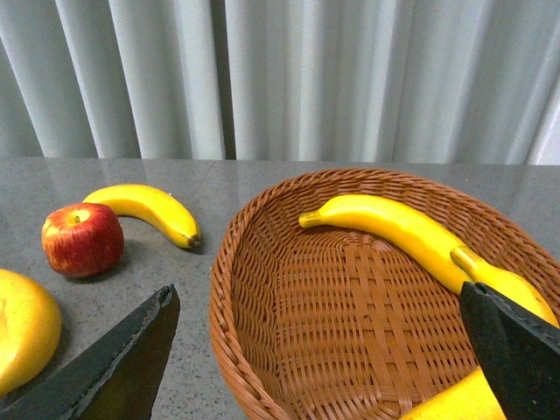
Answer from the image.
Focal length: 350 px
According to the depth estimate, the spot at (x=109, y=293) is 32.7 cm from the camera.
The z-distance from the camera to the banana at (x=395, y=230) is 35.4 cm.
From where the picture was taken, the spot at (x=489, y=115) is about 60.9 cm away.
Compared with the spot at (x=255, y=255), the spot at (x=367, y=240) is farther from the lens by 6.6 cm.
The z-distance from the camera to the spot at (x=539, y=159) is 61.3 cm.
